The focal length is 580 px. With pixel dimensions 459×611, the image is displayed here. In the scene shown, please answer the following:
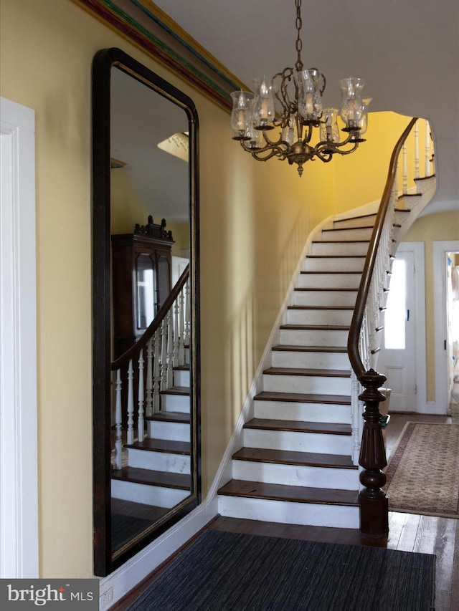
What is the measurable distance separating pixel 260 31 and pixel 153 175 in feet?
3.47

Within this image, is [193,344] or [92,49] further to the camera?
[193,344]

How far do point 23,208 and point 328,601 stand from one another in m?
2.27

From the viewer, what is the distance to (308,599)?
111 inches

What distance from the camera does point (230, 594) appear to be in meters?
2.88

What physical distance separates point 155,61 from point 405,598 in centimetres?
307

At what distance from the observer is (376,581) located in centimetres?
298

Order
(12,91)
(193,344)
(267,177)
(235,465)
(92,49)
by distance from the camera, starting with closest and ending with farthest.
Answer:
(12,91) < (92,49) < (193,344) < (235,465) < (267,177)

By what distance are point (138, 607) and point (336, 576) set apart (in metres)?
1.04

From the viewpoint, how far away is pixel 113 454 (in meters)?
2.73

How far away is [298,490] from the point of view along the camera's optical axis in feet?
13.1

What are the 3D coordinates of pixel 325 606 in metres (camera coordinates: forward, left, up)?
(2.76, -0.45, -1.43)

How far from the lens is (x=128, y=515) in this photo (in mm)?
2850

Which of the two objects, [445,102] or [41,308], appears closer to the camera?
[41,308]

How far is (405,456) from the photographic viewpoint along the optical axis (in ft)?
18.0

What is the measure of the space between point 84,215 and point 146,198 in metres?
0.53

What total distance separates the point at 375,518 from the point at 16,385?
2439 mm

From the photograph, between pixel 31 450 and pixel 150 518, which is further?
pixel 150 518

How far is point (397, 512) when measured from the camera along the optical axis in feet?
13.1

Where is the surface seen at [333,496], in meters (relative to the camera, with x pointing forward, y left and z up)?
(3.83, -0.68, -1.26)

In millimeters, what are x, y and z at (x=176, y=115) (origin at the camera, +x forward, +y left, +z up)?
(3402, 308, 1111)

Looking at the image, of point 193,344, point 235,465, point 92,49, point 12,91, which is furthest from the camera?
point 235,465

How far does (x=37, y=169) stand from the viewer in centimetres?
232
